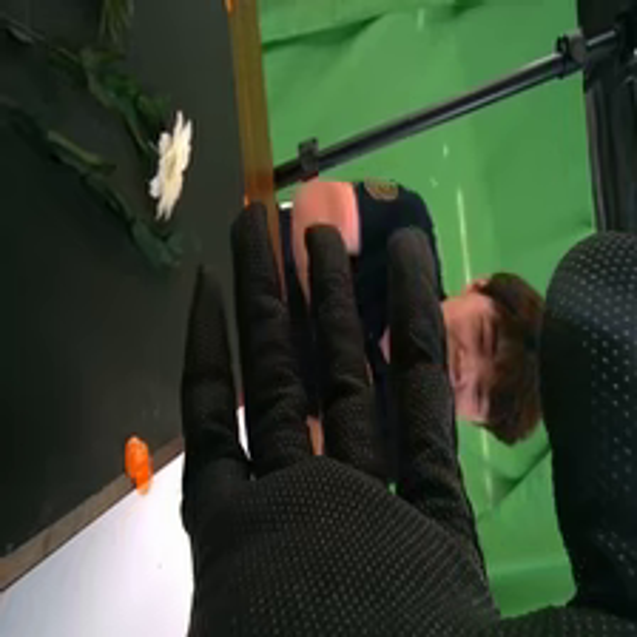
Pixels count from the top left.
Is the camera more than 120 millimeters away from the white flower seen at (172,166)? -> yes
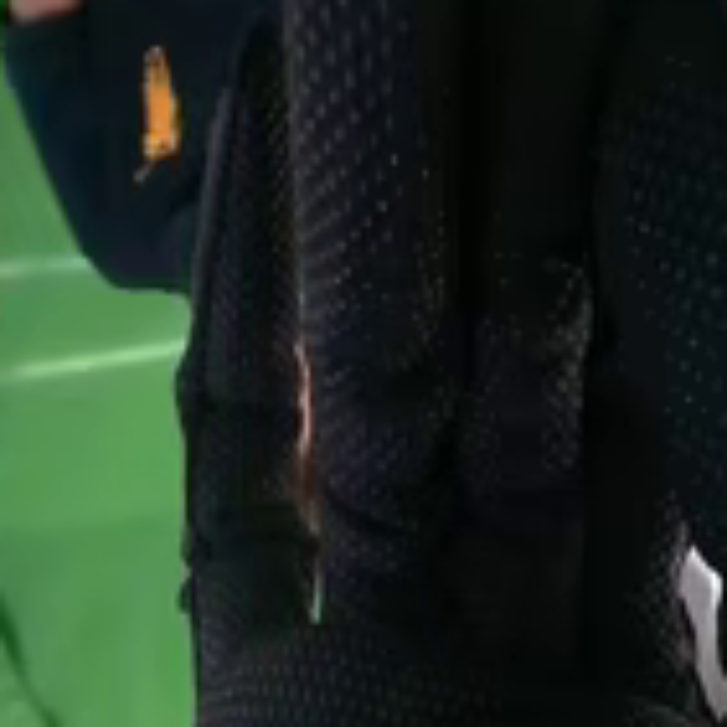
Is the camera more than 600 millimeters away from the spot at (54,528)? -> yes
